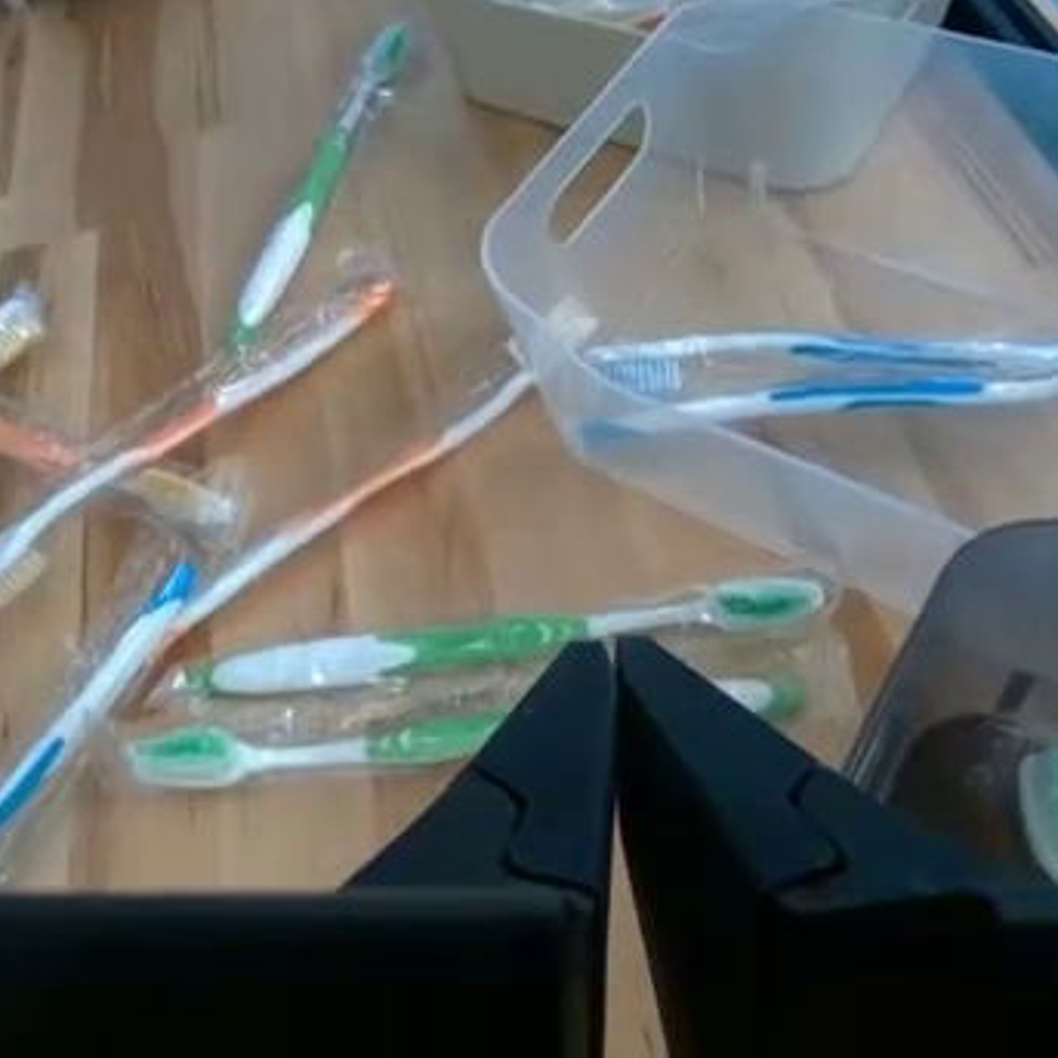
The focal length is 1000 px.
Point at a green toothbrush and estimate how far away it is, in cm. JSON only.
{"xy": [380, 60], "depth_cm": 45.0}
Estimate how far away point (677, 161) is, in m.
0.337
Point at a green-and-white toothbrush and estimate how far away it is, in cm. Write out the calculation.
Pixel: (766, 599)
Opposite edges: (174, 684), (824, 595)
Size in pixels = sqrt((824 - 174)^2 + (684 - 595)^2) = 656 px
Real size ≈ 18.9 cm
Depth = focal length * real size / size in pixels = 1000 * 18.9 / 656 = 28.8 cm
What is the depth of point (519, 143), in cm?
40.8
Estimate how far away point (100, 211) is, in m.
0.424
